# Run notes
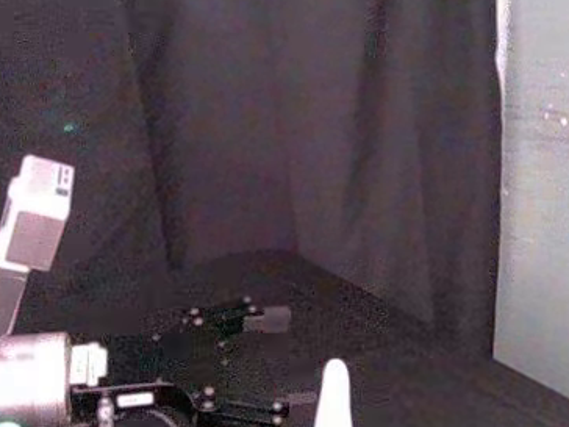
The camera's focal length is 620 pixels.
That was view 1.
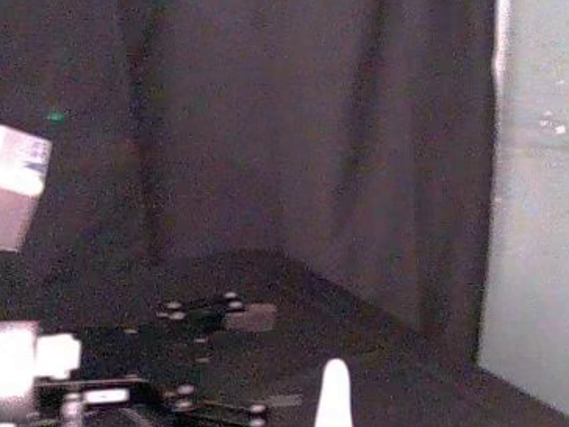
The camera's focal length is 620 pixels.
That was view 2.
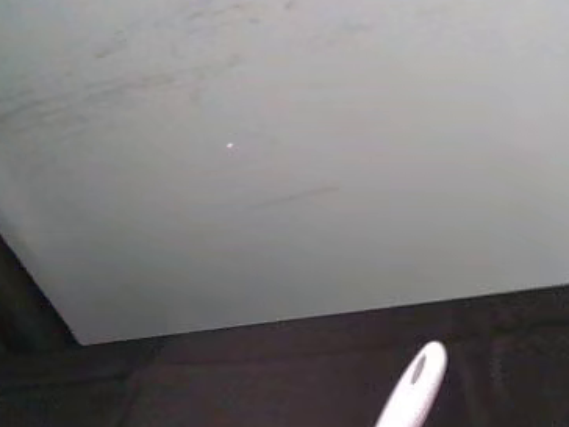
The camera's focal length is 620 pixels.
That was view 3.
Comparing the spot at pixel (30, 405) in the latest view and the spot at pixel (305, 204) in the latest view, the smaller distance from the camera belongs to the spot at pixel (30, 405) in the latest view.
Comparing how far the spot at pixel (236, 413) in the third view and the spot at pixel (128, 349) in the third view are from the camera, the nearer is the spot at pixel (236, 413) in the third view.
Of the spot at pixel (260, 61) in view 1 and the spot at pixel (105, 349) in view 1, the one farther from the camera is the spot at pixel (260, 61) in view 1.
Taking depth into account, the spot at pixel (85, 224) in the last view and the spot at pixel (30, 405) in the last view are 40.7 cm apart.
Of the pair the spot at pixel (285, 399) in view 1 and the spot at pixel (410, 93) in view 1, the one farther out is the spot at pixel (410, 93) in view 1.
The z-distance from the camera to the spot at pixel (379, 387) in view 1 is 56.2 cm.
